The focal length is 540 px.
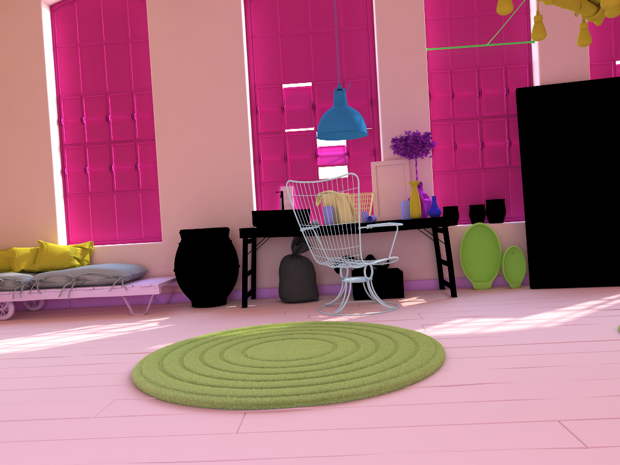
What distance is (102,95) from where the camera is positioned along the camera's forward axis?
6407 millimetres

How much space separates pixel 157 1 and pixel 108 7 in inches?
27.7

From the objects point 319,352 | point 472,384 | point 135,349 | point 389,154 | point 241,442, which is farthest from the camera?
point 389,154

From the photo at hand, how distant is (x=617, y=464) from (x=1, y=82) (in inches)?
272

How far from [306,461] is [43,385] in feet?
6.27

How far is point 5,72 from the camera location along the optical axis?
624 cm

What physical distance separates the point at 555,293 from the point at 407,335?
246cm

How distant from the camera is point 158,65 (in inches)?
242

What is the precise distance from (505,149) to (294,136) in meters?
2.46

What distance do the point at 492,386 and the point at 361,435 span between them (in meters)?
0.84

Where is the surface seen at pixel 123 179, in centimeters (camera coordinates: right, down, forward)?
(-224, -71, 644)

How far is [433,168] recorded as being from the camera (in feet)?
20.5

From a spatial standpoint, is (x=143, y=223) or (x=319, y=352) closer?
(x=319, y=352)

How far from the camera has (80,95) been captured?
6424 mm

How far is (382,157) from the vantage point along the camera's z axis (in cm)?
611

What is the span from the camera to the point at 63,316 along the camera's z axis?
566 centimetres

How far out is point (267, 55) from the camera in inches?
249

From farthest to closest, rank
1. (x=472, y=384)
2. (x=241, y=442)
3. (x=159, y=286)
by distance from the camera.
(x=159, y=286) > (x=472, y=384) > (x=241, y=442)

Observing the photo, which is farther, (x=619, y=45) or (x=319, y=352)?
(x=619, y=45)

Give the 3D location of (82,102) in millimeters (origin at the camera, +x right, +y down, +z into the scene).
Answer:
(-2720, -1635, 6423)

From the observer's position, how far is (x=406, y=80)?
6.03 m

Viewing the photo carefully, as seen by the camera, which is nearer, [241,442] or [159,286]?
[241,442]

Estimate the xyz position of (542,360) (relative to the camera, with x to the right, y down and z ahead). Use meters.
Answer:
(1.30, 0.68, 3.00)
